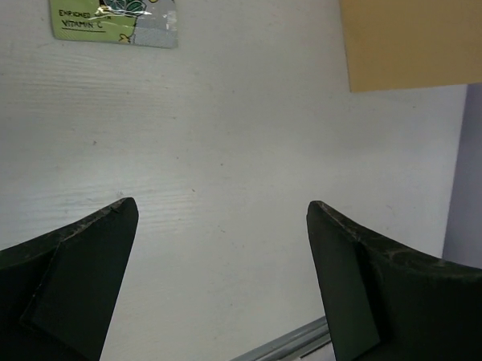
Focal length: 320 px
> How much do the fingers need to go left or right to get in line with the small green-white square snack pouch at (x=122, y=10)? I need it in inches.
3.0in to the left
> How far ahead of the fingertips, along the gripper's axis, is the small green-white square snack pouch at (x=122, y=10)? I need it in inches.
about 6.0in
